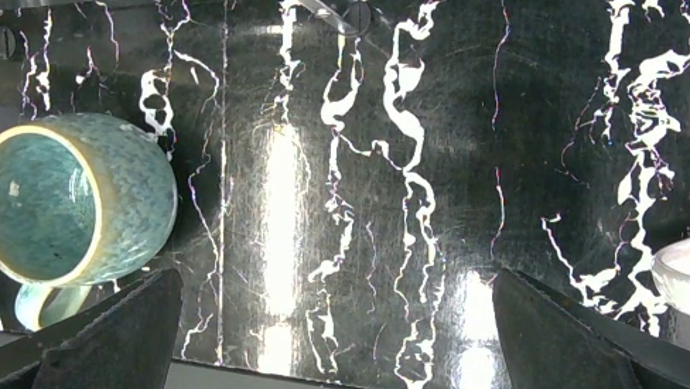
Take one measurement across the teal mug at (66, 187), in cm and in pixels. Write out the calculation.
True size ≈ 10.0 cm
Opposite edges: (34, 123), (112, 280)
Size in the image = √((112 − 34)² + (280 − 123)²) = 175 px
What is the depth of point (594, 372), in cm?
9.1
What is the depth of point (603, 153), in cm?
30.9
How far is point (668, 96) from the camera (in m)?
0.30
